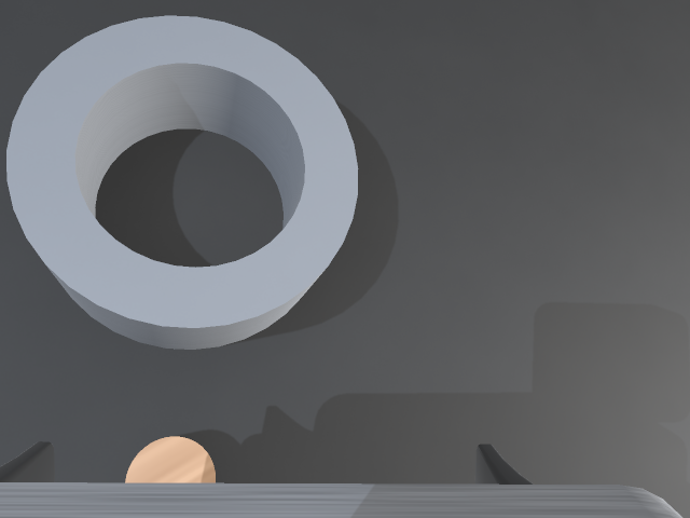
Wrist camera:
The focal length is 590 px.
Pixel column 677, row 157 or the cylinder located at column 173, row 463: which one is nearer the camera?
The cylinder located at column 173, row 463
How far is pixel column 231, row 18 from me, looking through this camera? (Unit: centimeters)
27.6 cm
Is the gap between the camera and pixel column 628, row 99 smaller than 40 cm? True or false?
True
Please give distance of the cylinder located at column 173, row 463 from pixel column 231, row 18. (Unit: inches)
7.8 in
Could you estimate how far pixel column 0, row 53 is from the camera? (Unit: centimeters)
24.3 cm
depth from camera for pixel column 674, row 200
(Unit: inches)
12.4 in
